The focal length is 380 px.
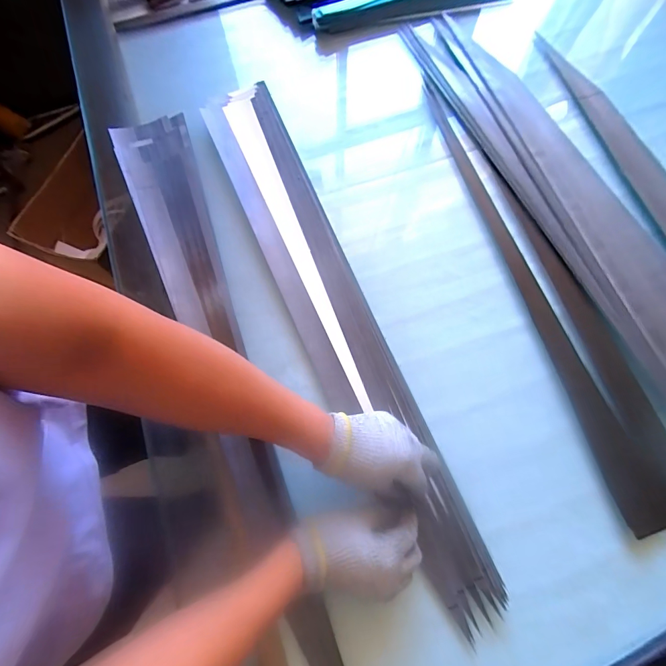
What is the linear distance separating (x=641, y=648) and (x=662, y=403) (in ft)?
0.900

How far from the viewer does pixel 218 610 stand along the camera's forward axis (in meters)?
0.305

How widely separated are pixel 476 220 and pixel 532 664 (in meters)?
0.559

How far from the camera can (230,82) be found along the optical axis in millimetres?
819

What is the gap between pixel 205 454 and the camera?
1.117 metres

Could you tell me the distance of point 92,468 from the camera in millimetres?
416

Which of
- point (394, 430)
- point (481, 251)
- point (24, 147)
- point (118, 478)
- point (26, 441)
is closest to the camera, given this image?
point (26, 441)

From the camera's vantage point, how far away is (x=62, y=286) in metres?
0.248

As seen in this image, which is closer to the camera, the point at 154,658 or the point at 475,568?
the point at 154,658

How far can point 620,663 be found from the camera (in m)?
0.386

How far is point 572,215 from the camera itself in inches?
22.51

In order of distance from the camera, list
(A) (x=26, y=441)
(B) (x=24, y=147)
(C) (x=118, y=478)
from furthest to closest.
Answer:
(B) (x=24, y=147)
(C) (x=118, y=478)
(A) (x=26, y=441)

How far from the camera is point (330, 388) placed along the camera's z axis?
18.93 inches

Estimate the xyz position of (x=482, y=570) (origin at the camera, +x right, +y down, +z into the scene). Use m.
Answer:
(0.161, 0.256, 0.407)

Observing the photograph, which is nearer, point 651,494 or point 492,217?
point 651,494

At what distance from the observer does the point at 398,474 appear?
1.231 feet

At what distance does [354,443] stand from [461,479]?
17.7cm

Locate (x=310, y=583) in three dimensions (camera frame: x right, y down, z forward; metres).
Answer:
(-0.021, 0.233, 0.352)

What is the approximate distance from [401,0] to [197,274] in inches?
28.28

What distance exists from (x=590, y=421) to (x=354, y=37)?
2.691ft

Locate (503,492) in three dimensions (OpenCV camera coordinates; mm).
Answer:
(206, 192, 456)

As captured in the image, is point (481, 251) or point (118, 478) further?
point (118, 478)

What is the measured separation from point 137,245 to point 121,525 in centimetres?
92.0
